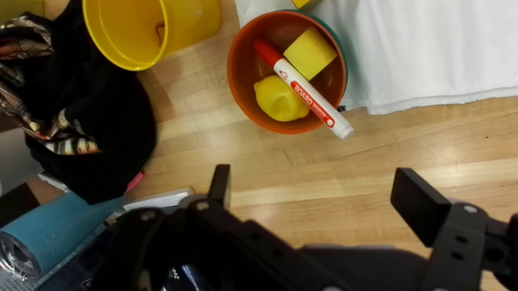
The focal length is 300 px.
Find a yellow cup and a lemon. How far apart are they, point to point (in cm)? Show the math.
Yellow cup: at (190, 24), depth ≈ 28.0 cm
Lemon: at (279, 99), depth ≈ 29.8 cm
Difference across the image ≈ 10.9 cm
Depth difference = 29.8 - 28.0 = 1.8 cm
Distance = √(difference across the image² + depth difference²) = √(10.9² + 1.8²) = 11.0 cm
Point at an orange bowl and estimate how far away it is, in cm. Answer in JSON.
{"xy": [242, 76], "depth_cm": 31.9}
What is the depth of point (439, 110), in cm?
31.2
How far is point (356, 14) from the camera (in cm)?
28.7
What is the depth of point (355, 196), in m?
0.387
